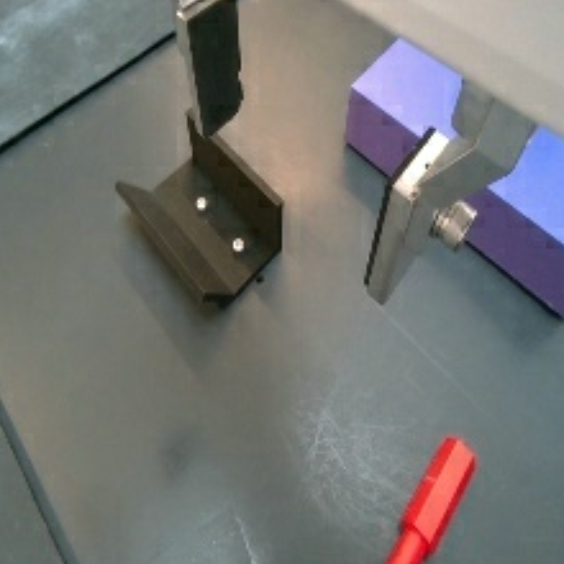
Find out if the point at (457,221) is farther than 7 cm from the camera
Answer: yes
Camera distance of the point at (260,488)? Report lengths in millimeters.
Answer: 276 mm.
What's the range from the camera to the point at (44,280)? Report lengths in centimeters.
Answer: The depth is 34.1 cm.
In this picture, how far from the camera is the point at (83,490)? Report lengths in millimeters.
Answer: It's about 273 mm away.
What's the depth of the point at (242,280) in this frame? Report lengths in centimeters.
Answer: Roughly 33.6 cm from the viewpoint.
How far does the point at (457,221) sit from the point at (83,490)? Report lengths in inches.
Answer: 10.8 in
